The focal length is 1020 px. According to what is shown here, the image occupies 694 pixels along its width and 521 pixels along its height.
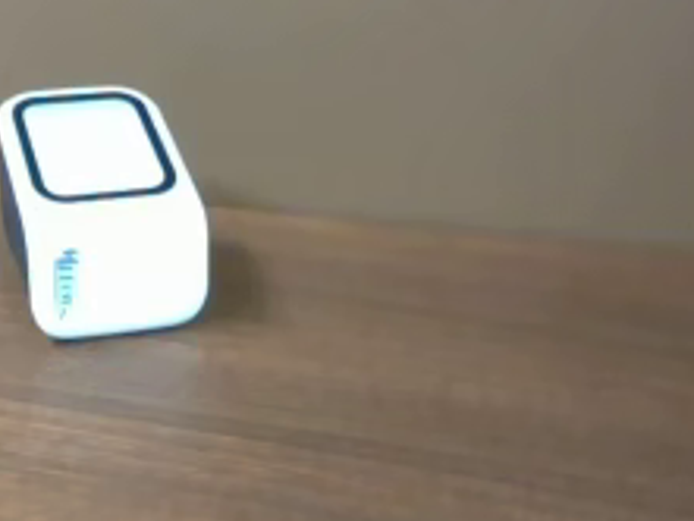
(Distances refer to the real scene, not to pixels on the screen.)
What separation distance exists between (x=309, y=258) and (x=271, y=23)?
0.448ft

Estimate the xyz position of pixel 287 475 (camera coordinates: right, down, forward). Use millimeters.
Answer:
(-25, 86, 416)

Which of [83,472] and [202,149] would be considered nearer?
[83,472]

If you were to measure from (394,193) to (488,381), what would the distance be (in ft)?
0.561

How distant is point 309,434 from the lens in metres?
0.443

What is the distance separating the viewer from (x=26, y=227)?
46.2 centimetres

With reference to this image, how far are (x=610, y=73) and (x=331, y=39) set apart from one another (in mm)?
151

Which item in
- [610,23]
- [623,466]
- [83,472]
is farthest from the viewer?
[610,23]

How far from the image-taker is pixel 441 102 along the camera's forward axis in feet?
2.006

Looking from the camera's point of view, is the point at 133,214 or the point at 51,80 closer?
the point at 133,214

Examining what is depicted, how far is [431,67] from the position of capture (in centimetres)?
60.1

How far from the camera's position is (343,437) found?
0.444 meters

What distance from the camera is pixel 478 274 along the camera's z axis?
598mm

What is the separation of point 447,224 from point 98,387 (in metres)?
0.271

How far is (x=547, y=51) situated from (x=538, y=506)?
27.5 cm

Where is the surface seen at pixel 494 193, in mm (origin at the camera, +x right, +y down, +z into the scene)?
(82, -40, 638)

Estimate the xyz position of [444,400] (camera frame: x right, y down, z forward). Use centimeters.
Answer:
(4.0, 6.2, 48.0)

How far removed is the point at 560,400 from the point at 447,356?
53mm

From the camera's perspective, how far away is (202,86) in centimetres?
60.6

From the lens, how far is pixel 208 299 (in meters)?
0.535

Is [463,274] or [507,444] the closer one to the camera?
[507,444]

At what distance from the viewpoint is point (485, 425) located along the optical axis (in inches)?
18.39

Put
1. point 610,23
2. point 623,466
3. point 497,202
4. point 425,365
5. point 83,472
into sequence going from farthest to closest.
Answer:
point 497,202 → point 610,23 → point 425,365 → point 623,466 → point 83,472
